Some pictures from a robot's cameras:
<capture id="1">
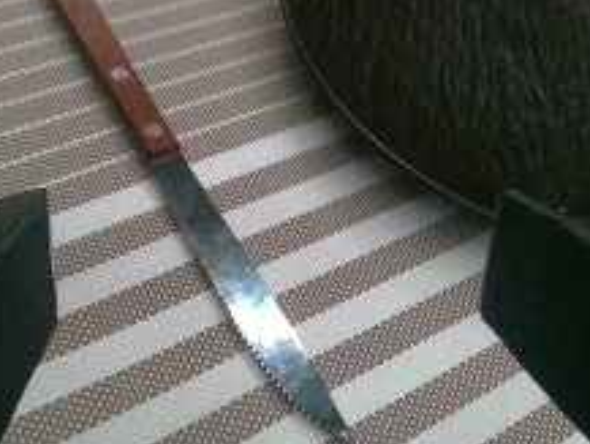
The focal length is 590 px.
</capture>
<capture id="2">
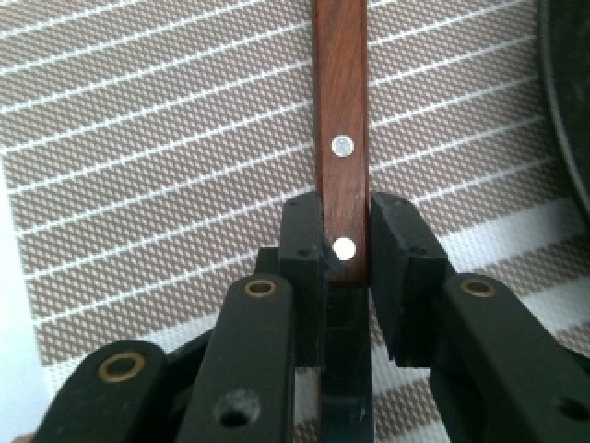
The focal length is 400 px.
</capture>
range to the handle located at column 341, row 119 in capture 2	9.6cm
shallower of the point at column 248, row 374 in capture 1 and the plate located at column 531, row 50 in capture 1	the point at column 248, row 374 in capture 1
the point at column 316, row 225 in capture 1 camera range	20.9cm
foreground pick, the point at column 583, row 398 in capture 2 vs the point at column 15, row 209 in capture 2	the point at column 583, row 398 in capture 2
